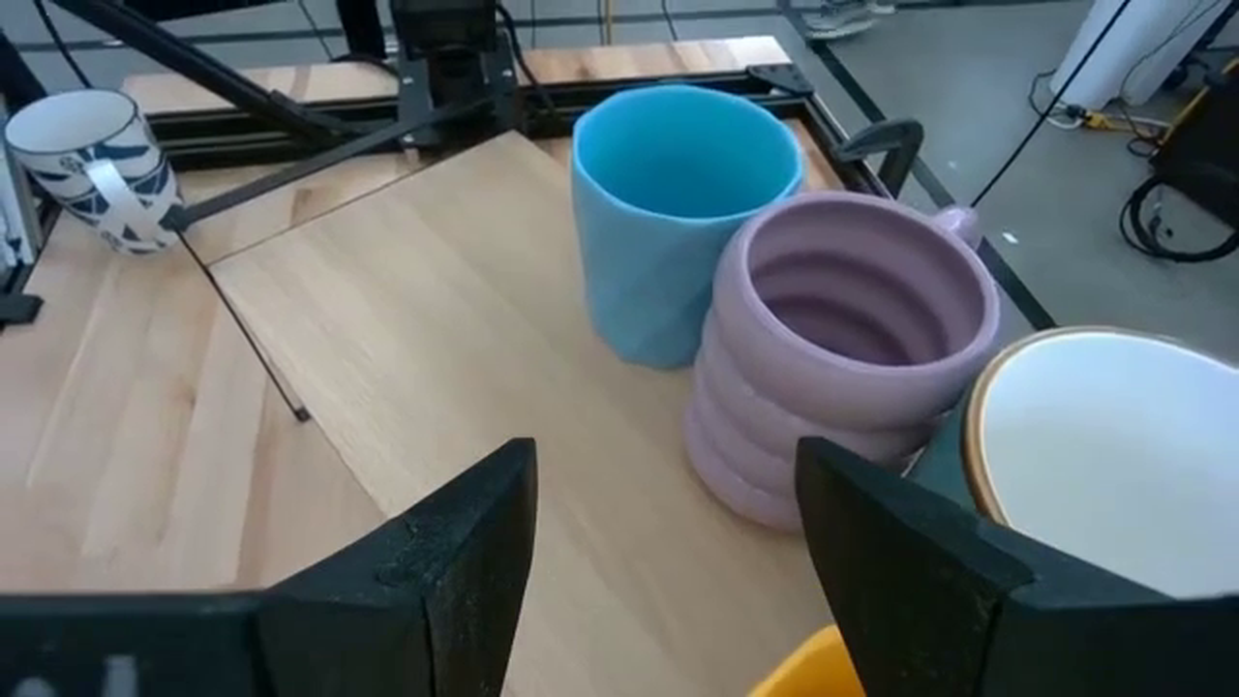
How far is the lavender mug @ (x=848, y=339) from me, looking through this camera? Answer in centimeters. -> approximately 24.3 cm
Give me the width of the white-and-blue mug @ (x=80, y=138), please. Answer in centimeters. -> approximately 8.0 cm
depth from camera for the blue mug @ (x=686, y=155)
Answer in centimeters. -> approximately 28.7 cm
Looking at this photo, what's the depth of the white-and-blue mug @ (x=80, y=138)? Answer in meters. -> approximately 0.448 m
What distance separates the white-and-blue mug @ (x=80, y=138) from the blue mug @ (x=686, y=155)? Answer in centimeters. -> approximately 45.0 cm
